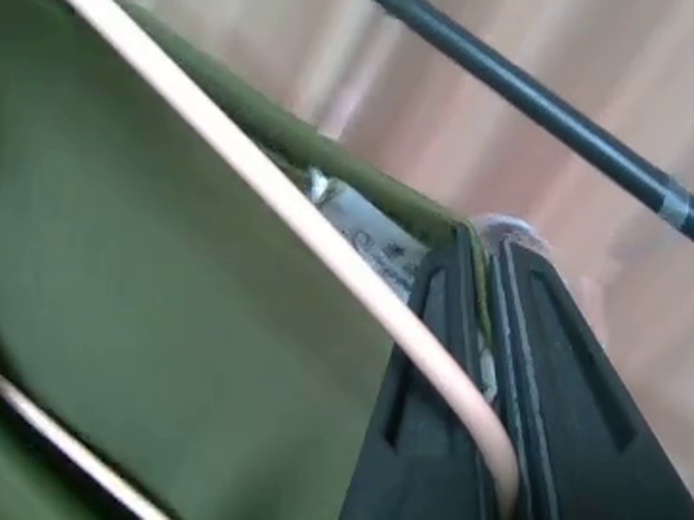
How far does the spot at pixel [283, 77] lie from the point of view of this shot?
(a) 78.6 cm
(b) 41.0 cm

a

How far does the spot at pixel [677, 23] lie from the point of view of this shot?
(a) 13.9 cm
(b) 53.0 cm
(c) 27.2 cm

b

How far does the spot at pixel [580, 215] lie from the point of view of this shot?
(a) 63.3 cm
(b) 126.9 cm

a

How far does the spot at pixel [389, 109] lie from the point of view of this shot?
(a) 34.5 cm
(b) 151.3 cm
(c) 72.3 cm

c

